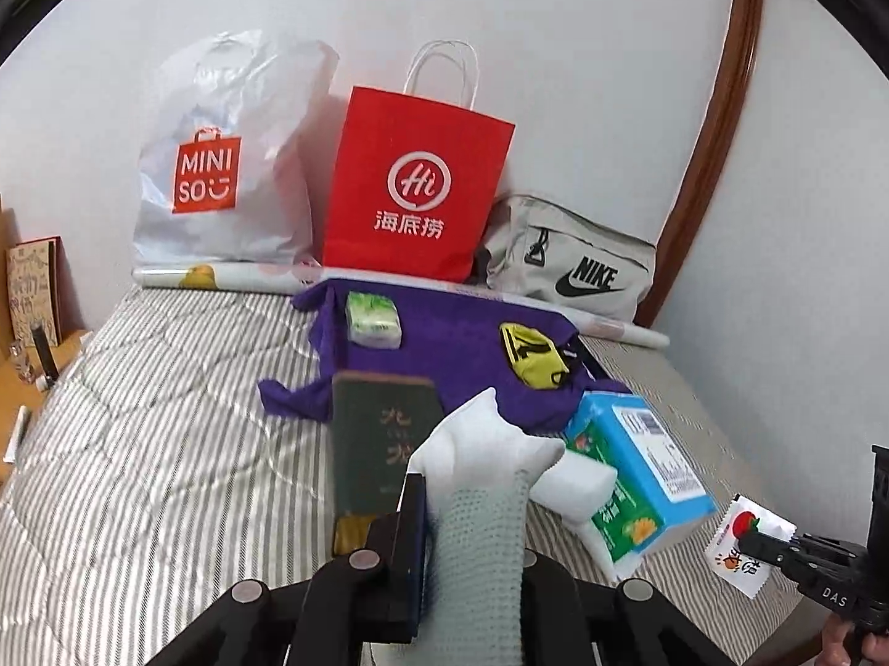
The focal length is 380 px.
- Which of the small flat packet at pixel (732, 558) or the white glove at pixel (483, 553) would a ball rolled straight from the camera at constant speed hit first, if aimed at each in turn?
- the white glove
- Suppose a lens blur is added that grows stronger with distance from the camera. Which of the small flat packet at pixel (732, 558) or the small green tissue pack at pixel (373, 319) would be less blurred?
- the small flat packet
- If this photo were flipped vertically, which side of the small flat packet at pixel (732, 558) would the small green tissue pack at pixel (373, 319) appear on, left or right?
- left
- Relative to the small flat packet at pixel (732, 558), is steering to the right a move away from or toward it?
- toward
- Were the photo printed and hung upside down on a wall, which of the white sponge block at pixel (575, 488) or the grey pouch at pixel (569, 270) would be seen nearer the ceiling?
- the white sponge block
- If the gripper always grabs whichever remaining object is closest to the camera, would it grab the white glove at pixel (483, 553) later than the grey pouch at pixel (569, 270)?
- no
